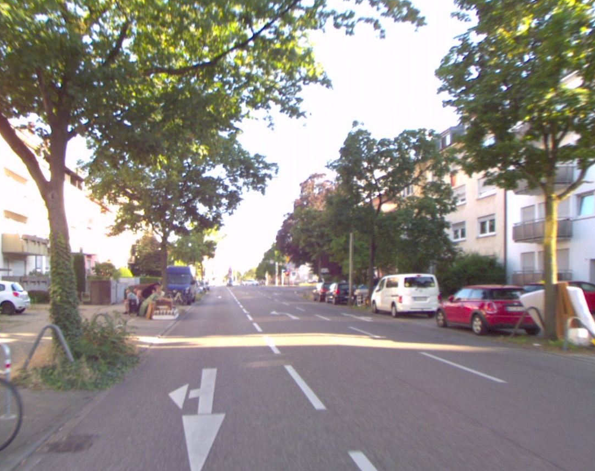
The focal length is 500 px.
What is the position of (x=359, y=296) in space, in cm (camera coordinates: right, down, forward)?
(325, 356, 2945)

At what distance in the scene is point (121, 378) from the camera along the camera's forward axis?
8137 millimetres

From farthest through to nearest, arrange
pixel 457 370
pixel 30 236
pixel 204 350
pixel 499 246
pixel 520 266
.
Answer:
pixel 499 246 > pixel 520 266 > pixel 30 236 > pixel 204 350 > pixel 457 370

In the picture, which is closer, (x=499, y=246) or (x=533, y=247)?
(x=533, y=247)

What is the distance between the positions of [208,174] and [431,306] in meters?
11.8

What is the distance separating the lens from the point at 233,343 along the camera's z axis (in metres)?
12.4

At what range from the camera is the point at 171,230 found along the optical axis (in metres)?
23.1

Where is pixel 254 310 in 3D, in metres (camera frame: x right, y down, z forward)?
(-2.42, 3.80, 24.94)

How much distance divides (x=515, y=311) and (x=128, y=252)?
213 ft

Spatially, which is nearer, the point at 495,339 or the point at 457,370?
the point at 457,370

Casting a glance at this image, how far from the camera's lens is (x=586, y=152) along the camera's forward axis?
13.0 m

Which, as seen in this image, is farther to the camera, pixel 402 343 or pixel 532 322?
pixel 532 322

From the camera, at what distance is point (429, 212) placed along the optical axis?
76.8 ft

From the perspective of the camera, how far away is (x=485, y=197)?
37592mm

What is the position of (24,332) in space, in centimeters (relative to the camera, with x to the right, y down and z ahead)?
(-864, 298, 1427)

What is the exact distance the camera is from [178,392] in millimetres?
7233

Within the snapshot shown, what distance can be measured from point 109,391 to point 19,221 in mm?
30742

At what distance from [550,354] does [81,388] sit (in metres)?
10.2

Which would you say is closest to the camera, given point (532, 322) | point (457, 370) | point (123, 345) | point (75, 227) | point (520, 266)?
point (123, 345)

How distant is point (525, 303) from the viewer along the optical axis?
1410 centimetres

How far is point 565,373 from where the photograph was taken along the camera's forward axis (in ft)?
32.0

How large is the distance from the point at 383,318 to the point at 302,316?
3.39 metres

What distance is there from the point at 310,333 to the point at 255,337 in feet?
5.57
